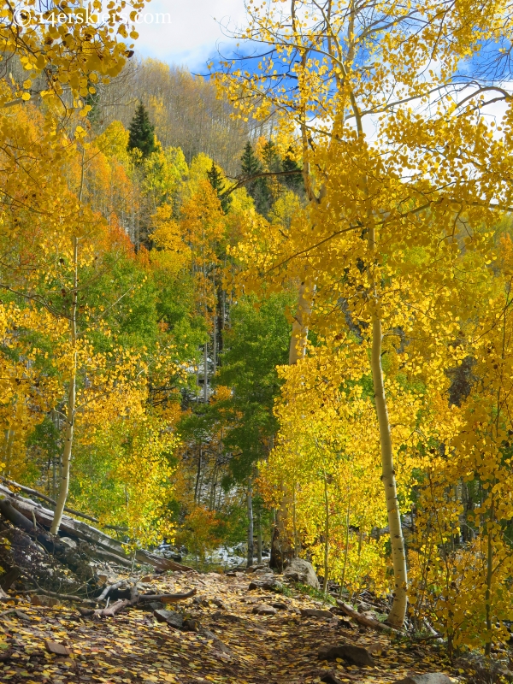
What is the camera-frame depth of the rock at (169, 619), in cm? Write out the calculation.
Edge pixels: (153, 610), (183, 622)
True span across the line of sight ≈ 30.8 cm
Apparent span = √((183 - 153)² + (622 - 610)²) = 32 px
Focal length ≈ 570 px
Distance from the camera = focal length · true span / apparent span = 570 · 30.8 / 32 = 548.6 cm
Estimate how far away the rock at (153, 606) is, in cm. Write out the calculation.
Edge pixels: (141, 607), (165, 605)
True span across the line of sight ≈ 25.4 cm
Apparent span = √((165 - 141)² + (607 - 605)²) = 24 px
Distance from the camera = focal length · true span / apparent span = 570 · 25.4 / 24 = 603.2 cm
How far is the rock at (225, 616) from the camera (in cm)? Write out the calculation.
Edge pixels: (211, 615), (242, 619)
True span across the line of sight ≈ 34.8 cm
Apparent span = √((242 - 211)² + (619 - 615)²) = 31 px
Distance from the camera = focal length · true span / apparent span = 570 · 34.8 / 31 = 639.9 cm
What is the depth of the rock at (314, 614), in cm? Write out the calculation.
Edge pixels: (300, 611), (333, 615)
True span across the line of sight ≈ 39.4 cm
Apparent span = √((333 - 300)² + (615 - 611)²) = 33 px
Distance from the camera = focal length · true span / apparent span = 570 · 39.4 / 33 = 680.5 cm
